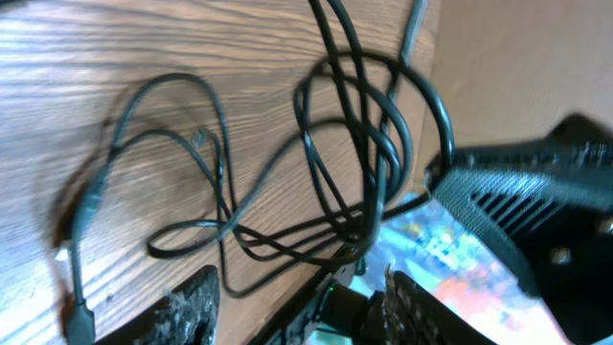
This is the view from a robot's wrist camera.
Input: I need to know if the point at (486,203) is closer than 30 centimeters to the camera.
Output: yes
Input: From the camera, how far is the point at (163,27)?
Output: 20.5 centimeters
Input: Find the distance between the point at (148,101) and the camera.
Output: 20.9 centimeters
